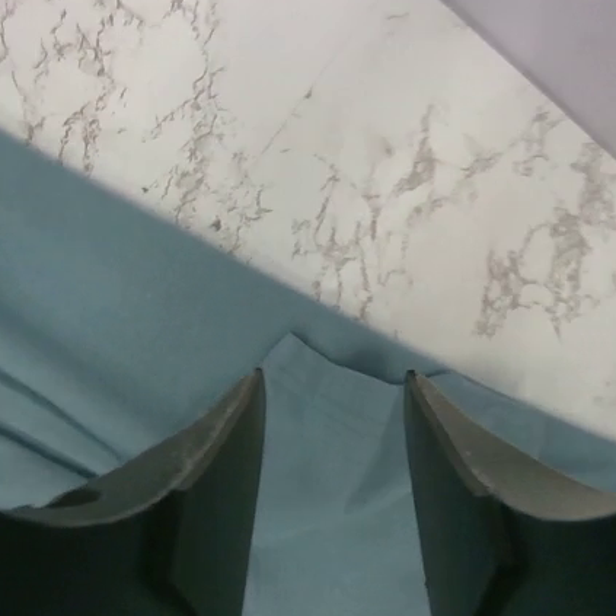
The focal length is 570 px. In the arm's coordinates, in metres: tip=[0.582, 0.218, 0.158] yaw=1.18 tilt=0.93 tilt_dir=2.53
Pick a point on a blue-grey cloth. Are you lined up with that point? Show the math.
Blue-grey cloth: at (60, 328)
Where the gripper would land, going straight down: (257, 358)
Error right in the image ≈ -0.090 m
Error up in the image ≈ 0.016 m
Image right, in the arm's axes = (cos(yaw), sin(yaw)) = (cos(1.18), sin(1.18)) = (0.381, 0.925)
Image up, in the arm's axes = (-sin(yaw), cos(yaw)) = (-0.925, 0.381)
Move = error right · image right + error up · image up = -0.090 · (0.381, 0.925) + 0.016 · (-0.925, 0.381) = (-0.049, -0.077) m
Target = tip + move = (0.582, 0.218) + (-0.049, -0.077) = (0.533, 0.141) m
Distance to move = √((-0.049)² + (-0.077)²) = 0.091 m
Lined up (within 0.02 m)? 0.091 ≥ 0.02, so no
